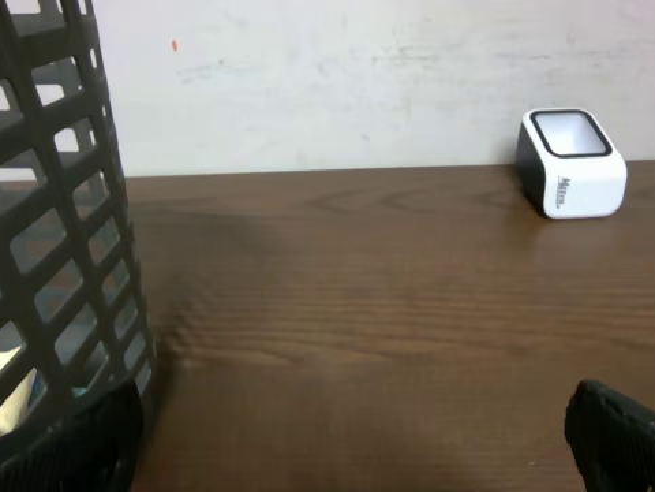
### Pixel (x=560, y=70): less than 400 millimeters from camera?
Nope.

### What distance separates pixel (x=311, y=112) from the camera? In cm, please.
58.2 centimeters.

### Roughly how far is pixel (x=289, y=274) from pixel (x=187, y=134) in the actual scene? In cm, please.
29.8 centimeters.

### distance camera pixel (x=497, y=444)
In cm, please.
25.8 centimeters.

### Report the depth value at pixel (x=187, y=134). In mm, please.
605 millimeters.

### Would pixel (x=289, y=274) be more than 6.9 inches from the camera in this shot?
Yep.

